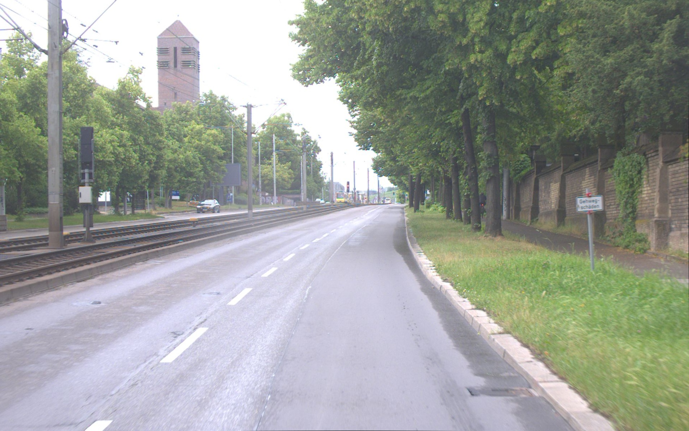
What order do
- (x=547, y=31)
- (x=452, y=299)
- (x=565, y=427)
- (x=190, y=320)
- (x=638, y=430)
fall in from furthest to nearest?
(x=547, y=31) → (x=452, y=299) → (x=190, y=320) → (x=565, y=427) → (x=638, y=430)

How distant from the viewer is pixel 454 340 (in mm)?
13252

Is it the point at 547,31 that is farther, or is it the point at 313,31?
the point at 313,31

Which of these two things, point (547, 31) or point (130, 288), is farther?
point (547, 31)

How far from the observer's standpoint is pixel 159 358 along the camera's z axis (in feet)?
38.7

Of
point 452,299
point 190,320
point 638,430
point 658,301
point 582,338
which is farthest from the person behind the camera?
point 452,299

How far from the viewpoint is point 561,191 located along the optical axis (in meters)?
49.6

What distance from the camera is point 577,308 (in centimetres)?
1363

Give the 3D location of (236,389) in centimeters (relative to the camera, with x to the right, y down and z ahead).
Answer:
(-85, 143, 989)

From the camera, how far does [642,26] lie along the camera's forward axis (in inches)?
1006

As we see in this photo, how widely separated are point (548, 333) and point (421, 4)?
838 inches

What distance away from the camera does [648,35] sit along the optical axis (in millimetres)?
27020

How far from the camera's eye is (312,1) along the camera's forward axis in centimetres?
4220

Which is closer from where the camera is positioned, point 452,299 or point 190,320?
point 190,320

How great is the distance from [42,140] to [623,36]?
44.2 metres

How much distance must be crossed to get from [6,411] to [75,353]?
10.2 ft

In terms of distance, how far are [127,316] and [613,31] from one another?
15.1m

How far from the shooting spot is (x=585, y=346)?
1051 cm

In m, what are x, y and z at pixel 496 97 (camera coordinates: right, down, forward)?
(4.54, -3.30, 36.12)

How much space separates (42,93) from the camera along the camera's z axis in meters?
69.4

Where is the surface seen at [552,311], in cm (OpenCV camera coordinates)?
(233, 111, 1365)

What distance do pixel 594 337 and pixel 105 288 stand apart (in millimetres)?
11196

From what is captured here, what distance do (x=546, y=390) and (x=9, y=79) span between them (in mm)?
59527
